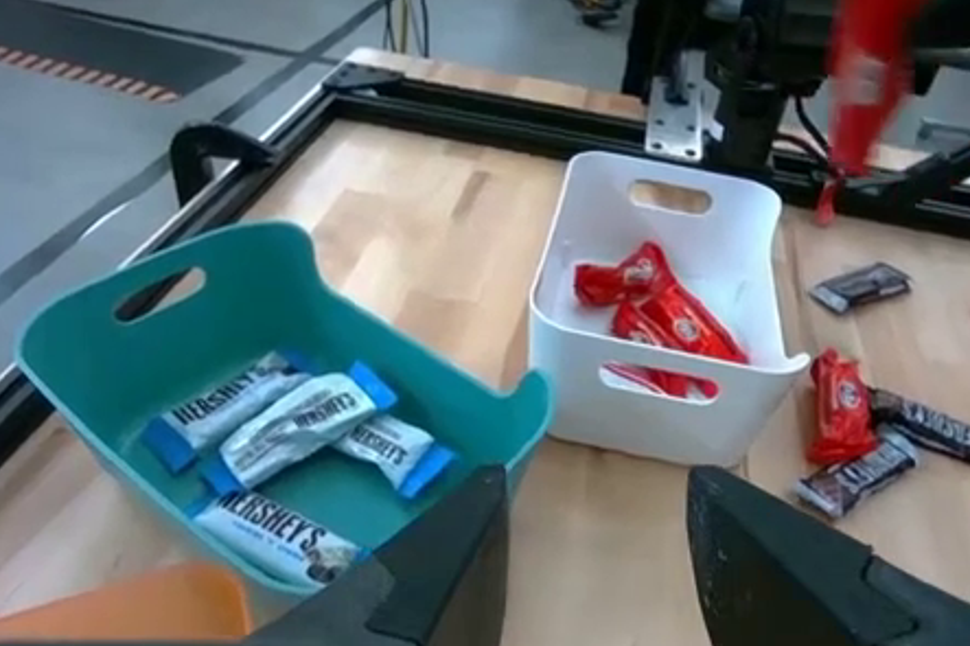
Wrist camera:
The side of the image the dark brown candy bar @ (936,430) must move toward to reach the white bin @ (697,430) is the left.
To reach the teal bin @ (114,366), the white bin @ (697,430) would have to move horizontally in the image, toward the left.
